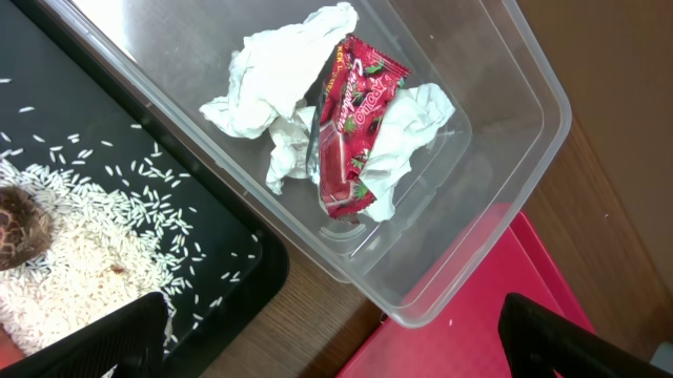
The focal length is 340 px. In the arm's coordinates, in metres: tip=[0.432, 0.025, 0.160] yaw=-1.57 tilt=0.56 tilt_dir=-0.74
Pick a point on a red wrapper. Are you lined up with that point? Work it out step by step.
Red wrapper: at (368, 77)
Where the gripper would land: (244, 224)
Offset right in the picture ≈ 0.080 m
Offset up in the picture ≈ 0.107 m
Picture right, in the arm's axes = (cos(yaw), sin(yaw)) = (cos(-1.57), sin(-1.57)) = (0.001, -1.000)
Picture up, in the arm's axes = (-sin(yaw), cos(yaw)) = (1.000, 0.001)
Move = offset right · picture right + offset up · picture up = 0.080 · (0.001, -1.000) + 0.107 · (1.000, 0.001) = (0.107, -0.080) m
New position = tip + move = (0.432, 0.025) + (0.107, -0.080) = (0.539, -0.055) m
Length of the move = √(0.107² + (-0.080)²) = 0.134 m
Lined up (within 0.02 m)? 0.134 ≥ 0.02, so no
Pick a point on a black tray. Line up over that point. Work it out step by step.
Black tray: at (53, 85)
Where the gripper would land: (244, 224)
Offset right in the picture ≈ -0.112 m
Offset up in the picture ≈ 0.089 m
Picture right, in the arm's axes = (cos(yaw), sin(yaw)) = (cos(-1.57), sin(-1.57)) = (0.001, -1.000)
Picture up, in the arm's axes = (-sin(yaw), cos(yaw)) = (1.000, 0.001)
Move = offset right · picture right + offset up · picture up = -0.112 · (0.001, -1.000) + 0.089 · (1.000, 0.001) = (0.089, 0.112) m
New position = tip + move = (0.432, 0.025) + (0.089, 0.112) = (0.521, 0.137) m
Length of the move = √(0.089² + 0.112²) = 0.143 m
Lined up before moving (within 0.02 m)? 0.143 ≥ 0.02, so no
